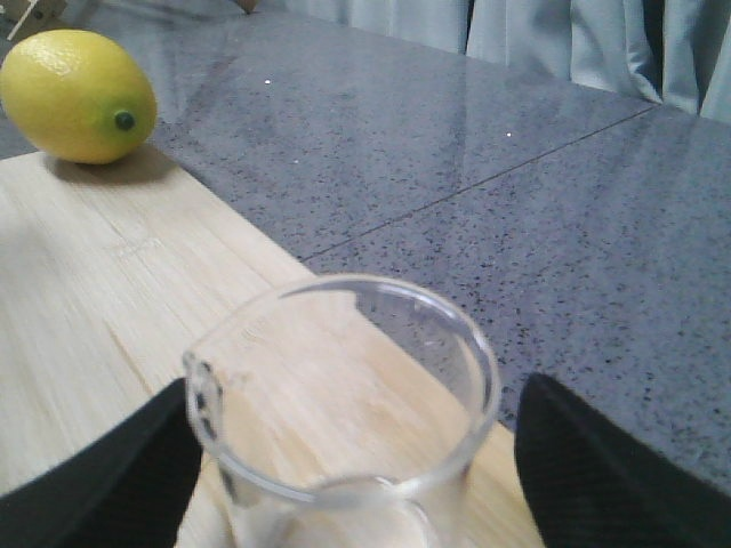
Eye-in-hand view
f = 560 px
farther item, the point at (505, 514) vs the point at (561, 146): point at (561, 146)
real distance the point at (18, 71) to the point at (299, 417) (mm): 219
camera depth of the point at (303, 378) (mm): 167
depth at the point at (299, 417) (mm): 156
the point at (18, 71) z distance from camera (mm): 260
